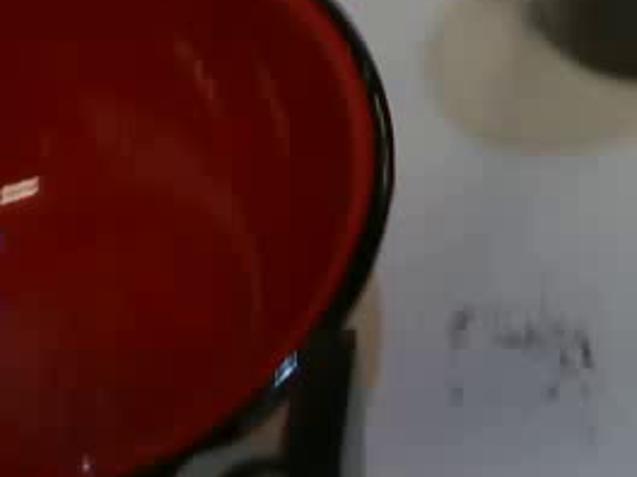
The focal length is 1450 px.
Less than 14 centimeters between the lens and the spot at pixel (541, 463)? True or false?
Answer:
False.
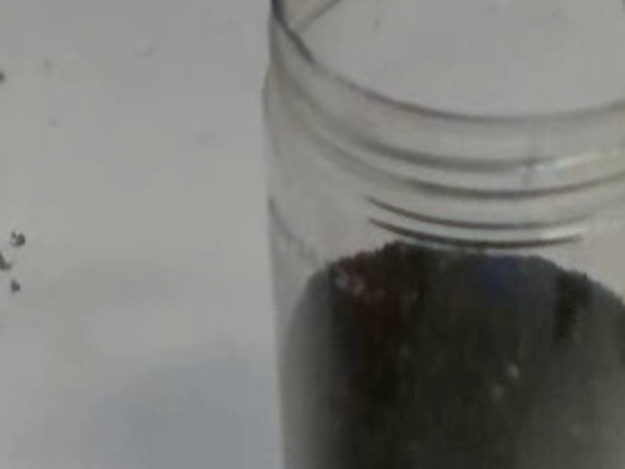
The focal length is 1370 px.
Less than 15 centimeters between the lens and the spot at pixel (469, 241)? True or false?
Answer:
False.
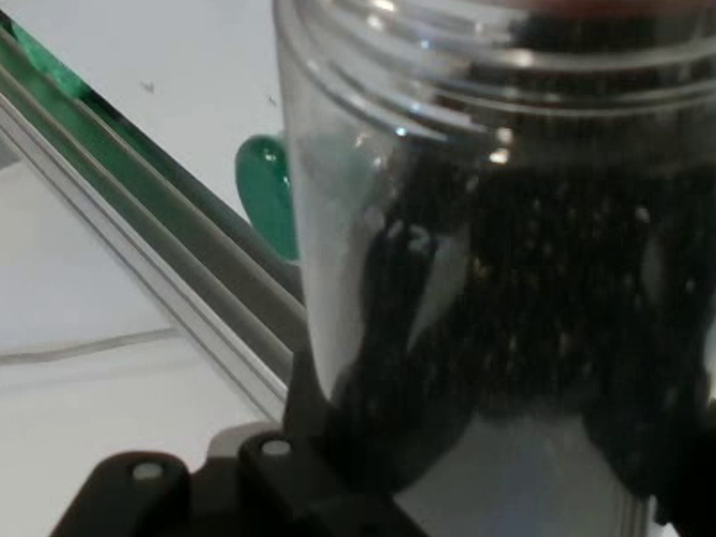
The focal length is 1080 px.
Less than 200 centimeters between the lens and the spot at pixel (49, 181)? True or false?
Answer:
True.
